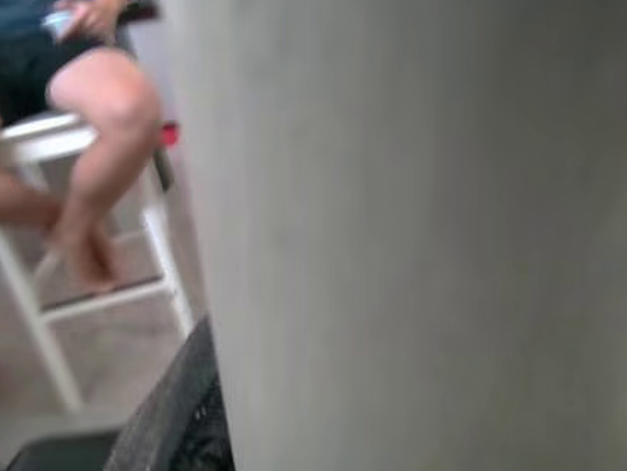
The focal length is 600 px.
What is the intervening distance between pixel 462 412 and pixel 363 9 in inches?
1.46

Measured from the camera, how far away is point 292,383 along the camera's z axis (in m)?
0.060

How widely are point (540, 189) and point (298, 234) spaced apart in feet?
0.066

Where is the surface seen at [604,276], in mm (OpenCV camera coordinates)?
(25, 4, 50)

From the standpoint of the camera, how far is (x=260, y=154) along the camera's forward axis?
0.051m

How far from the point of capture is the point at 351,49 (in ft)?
0.144

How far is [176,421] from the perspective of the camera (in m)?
0.066

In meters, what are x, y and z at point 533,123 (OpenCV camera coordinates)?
(0.016, -0.008, 0.044)

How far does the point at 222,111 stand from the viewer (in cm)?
5.1

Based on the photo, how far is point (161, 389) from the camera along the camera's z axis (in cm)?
7.3

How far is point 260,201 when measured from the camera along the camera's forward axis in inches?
2.09

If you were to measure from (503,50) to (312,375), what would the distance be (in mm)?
34

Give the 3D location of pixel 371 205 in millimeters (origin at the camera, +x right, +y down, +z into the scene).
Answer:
(5, -2, 49)

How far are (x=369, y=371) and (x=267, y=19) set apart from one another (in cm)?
3.2

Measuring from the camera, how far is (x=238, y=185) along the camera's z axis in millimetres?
54

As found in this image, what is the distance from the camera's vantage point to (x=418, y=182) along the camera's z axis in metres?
0.047
